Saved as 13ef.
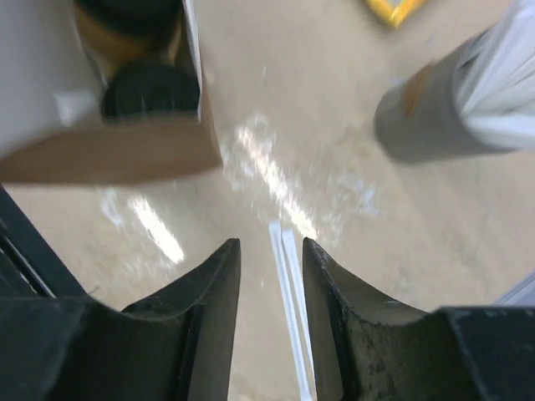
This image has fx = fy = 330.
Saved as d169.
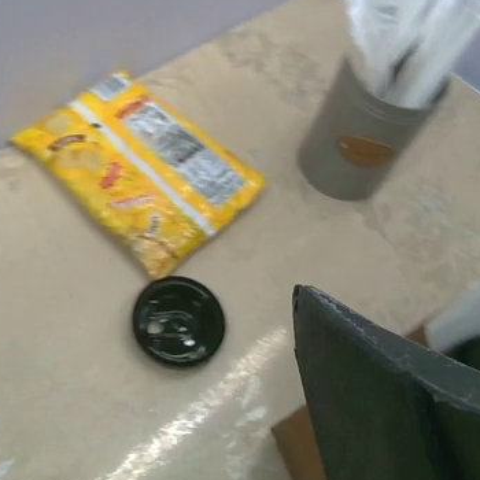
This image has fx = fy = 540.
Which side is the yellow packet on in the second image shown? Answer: left
